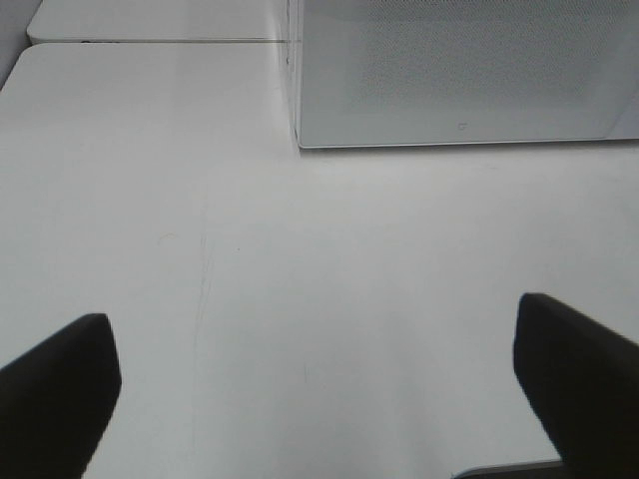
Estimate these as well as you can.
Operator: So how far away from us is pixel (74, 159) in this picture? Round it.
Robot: approx. 52 cm
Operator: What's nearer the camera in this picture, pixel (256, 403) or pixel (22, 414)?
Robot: pixel (22, 414)
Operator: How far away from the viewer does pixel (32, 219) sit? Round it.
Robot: approx. 46 cm
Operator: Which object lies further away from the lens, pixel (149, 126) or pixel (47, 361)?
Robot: pixel (149, 126)
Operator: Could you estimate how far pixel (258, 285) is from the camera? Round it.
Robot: approx. 43 cm
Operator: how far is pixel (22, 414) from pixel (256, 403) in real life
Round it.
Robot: approx. 29 cm
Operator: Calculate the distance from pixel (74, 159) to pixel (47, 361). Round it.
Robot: approx. 48 cm
